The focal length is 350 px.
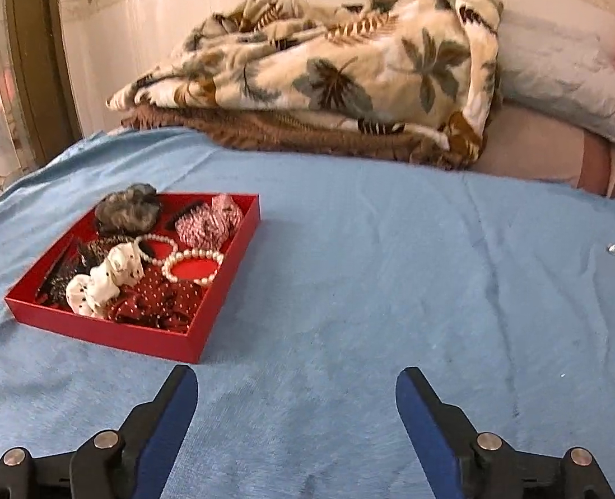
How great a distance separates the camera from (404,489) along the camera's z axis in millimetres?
170

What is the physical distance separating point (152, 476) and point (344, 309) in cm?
25.8

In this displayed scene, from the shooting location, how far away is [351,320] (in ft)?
0.98

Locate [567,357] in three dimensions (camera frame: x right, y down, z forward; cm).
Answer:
(24.7, 9.5, 24.4)

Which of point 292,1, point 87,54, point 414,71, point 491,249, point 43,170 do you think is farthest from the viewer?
point 87,54

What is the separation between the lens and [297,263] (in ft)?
1.22

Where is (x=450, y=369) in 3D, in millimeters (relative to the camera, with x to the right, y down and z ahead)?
(117, 95, 250)

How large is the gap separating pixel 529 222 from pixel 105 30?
1.41 meters

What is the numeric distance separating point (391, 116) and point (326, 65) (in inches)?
5.88

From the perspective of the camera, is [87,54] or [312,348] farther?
[87,54]

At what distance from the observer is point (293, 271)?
358mm

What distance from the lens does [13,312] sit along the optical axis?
26.6cm

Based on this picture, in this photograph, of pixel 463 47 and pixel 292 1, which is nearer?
pixel 463 47

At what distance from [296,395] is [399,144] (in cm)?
52.1

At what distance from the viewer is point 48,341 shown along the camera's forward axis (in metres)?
0.26

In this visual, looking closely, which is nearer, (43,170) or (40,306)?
(40,306)

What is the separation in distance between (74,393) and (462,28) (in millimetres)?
792

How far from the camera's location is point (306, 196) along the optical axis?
19.75 inches

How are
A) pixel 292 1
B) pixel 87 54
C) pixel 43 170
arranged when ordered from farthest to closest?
pixel 87 54 → pixel 292 1 → pixel 43 170

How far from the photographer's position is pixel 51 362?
0.788 feet

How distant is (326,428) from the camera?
0.21 meters

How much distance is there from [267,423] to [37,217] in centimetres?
55.6

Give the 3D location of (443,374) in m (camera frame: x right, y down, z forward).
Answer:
(0.110, 0.098, 0.247)
